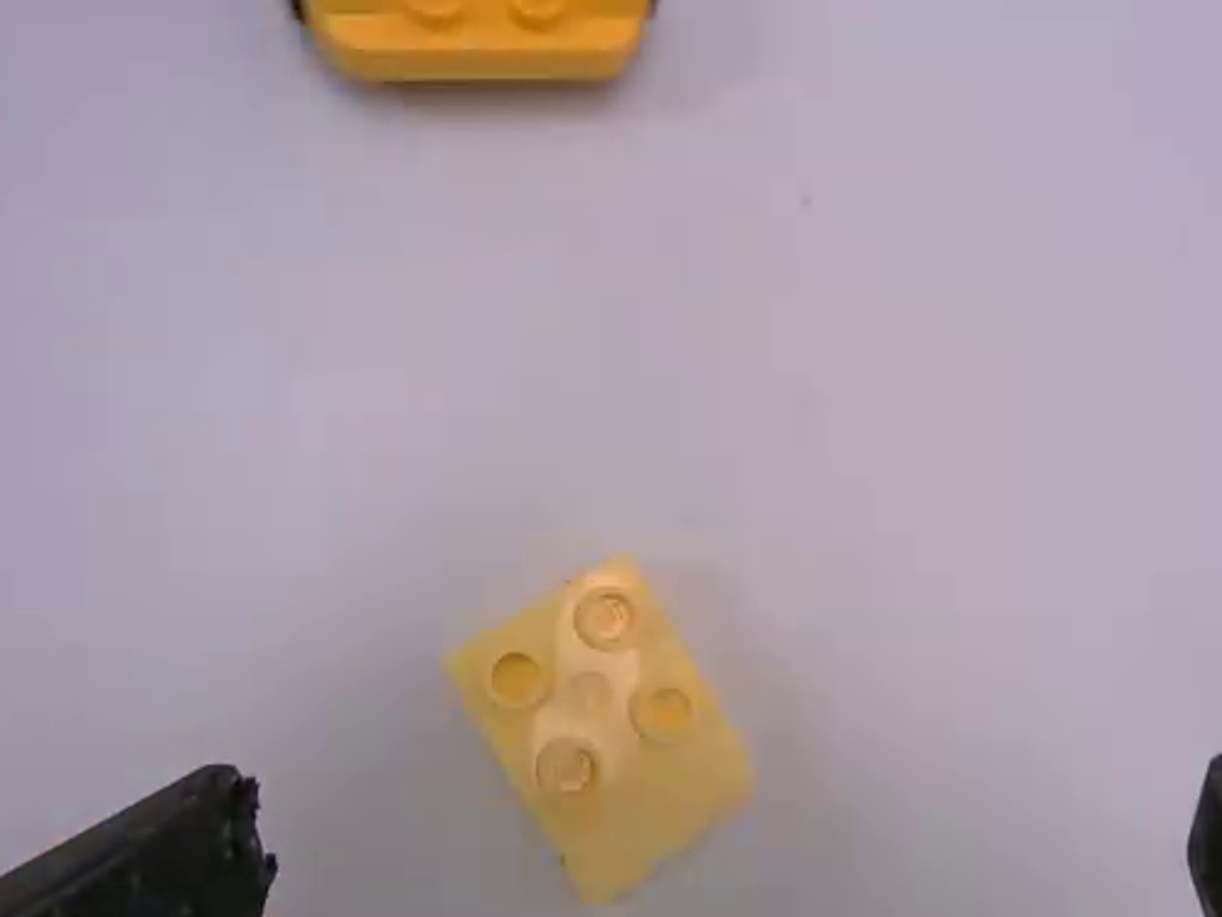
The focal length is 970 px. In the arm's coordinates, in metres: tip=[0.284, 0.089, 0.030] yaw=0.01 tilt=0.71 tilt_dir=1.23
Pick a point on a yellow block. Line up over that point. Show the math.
Yellow block: pixel (601, 724)
Where the gripper would land: (631, 768)
Error right in the picture: about -0.005 m
Error up in the picture: about 0.006 m
Picture right, in the arm's axes = (cos(yaw), sin(yaw)) = (cos(0.01), sin(0.01)) = (1.000, 0.010)
Picture up, in the arm's axes = (-sin(yaw), cos(yaw)) = (-0.010, 1.000)
Move = error right * picture right + error up * picture up = -0.005 * (1.000, 0.010) + 0.006 * (-0.010, 1.000) = (-0.005, 0.006) m
New position = tip + move = (0.284, 0.089) + (-0.005, 0.006) = (0.279, 0.095) m
Length of the move = sqrt((-0.005)^2 + 0.006^2) = 0.008 m
Already lined up (within 0.02 m)? 0.008 < 0.02, so yes
